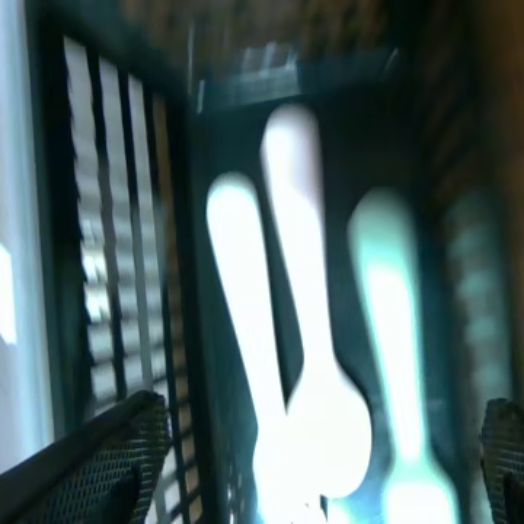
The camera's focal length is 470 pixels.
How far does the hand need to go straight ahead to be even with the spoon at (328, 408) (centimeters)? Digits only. 7.9
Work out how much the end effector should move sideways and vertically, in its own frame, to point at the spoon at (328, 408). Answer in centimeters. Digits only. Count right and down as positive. (+0.2, +6.4)
